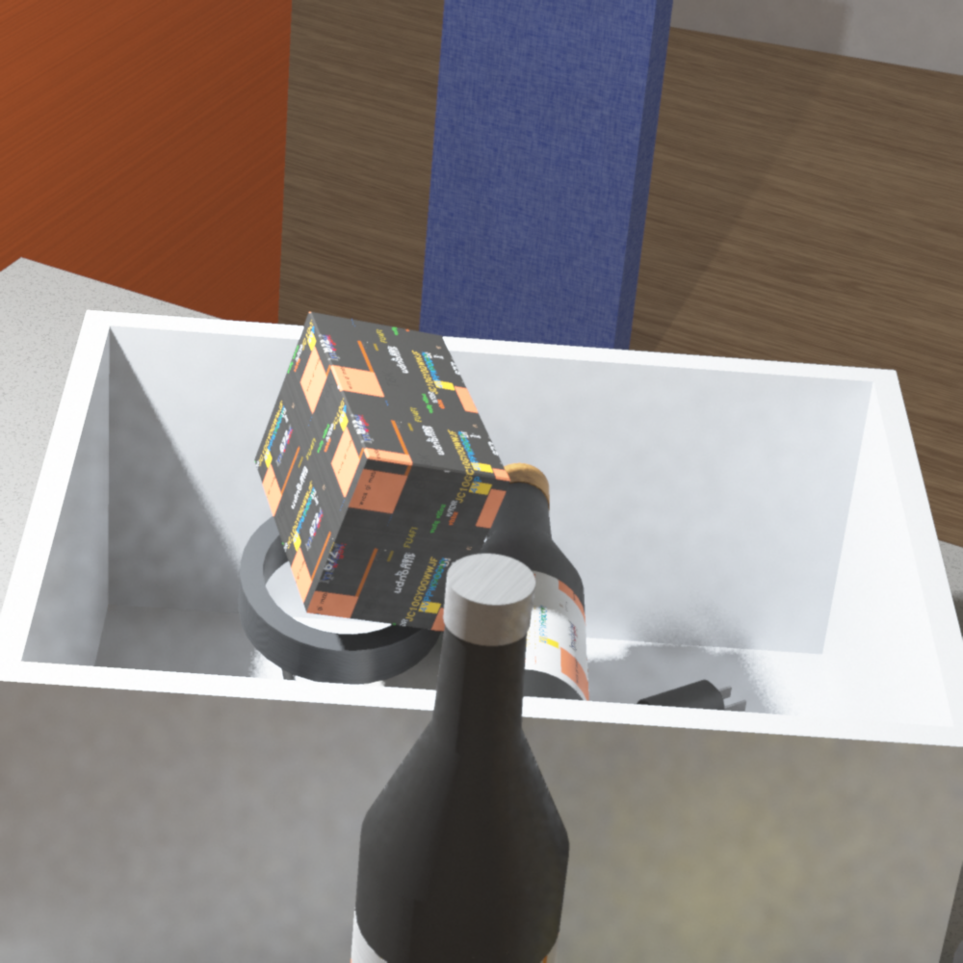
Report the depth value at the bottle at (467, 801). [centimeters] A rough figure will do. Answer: 91 centimetres
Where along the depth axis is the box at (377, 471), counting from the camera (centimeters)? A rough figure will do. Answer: 111 centimetres
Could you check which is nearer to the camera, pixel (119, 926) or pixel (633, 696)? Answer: pixel (119, 926)
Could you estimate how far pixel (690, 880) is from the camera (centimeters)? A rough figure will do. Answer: 108 centimetres
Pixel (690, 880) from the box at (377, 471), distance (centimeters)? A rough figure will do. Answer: 22 centimetres
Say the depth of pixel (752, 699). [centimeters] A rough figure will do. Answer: 134 centimetres
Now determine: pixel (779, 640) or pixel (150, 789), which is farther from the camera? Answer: pixel (779, 640)
